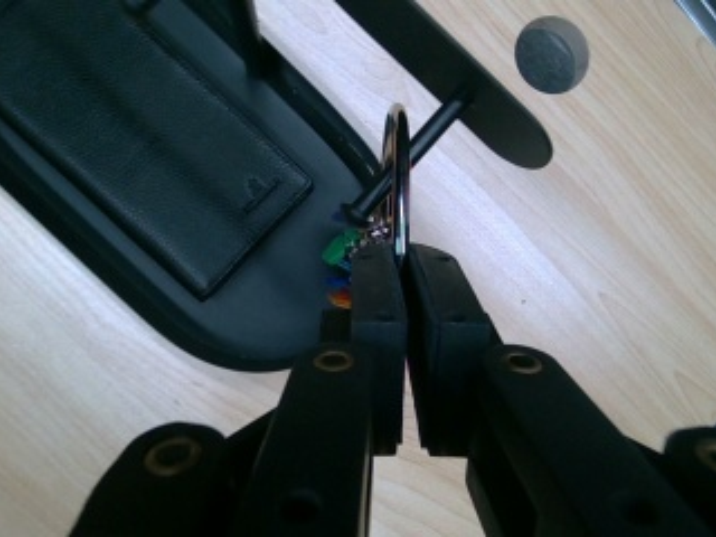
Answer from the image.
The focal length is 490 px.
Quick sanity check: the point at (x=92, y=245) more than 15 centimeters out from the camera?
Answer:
yes
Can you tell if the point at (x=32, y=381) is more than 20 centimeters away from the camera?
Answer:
yes
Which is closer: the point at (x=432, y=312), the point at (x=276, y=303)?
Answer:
the point at (x=432, y=312)
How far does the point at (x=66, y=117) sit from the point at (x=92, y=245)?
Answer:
about 7.4 centimeters
